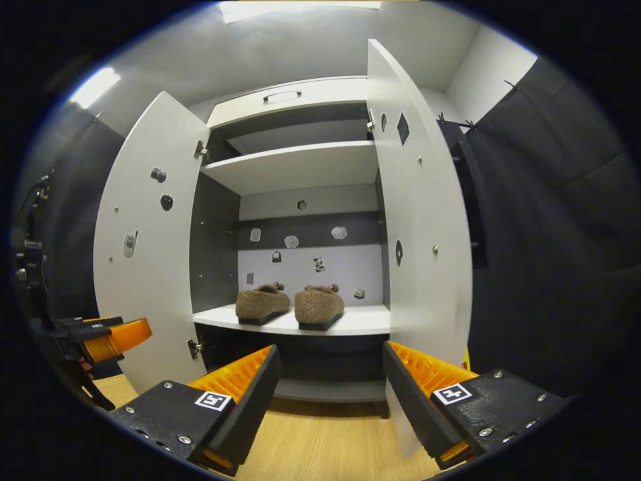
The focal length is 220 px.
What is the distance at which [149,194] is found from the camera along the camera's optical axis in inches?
12.28

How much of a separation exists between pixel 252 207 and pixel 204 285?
14.97 inches

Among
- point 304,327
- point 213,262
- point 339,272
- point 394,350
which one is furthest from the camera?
point 339,272

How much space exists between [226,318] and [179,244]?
0.764 feet

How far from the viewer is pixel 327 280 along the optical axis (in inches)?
28.03

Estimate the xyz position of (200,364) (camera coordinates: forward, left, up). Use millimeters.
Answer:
(408, 327, -374)

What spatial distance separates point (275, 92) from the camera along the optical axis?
47.8cm

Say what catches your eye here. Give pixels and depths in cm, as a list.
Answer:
- shoes (261,302): 42.2 cm

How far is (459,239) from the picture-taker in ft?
0.431

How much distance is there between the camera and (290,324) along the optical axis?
0.421 meters

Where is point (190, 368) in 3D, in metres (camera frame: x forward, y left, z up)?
(0.369, 0.337, -0.366)

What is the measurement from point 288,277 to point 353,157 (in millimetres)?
488

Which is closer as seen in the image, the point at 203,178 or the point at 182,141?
the point at 182,141

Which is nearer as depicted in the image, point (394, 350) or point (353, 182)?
point (394, 350)

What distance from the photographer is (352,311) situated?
0.562m

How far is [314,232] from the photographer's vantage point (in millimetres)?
732

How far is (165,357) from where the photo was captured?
302 mm

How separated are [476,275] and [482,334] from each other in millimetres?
293
